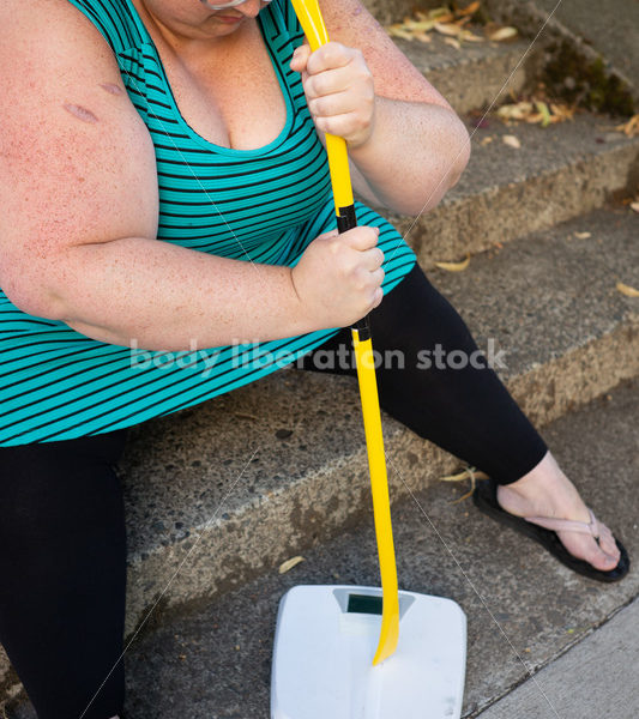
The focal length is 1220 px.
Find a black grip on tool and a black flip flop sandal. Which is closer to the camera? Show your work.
Black grip on tool: pixel (343, 227), depth ~ 126.5 cm
Black flip flop sandal: pixel (548, 535), depth ~ 166.6 cm
Depths: 126.5 < 166.6
Answer: black grip on tool
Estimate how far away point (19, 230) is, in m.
1.181
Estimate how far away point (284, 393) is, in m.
1.724
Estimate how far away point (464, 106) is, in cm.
226.0
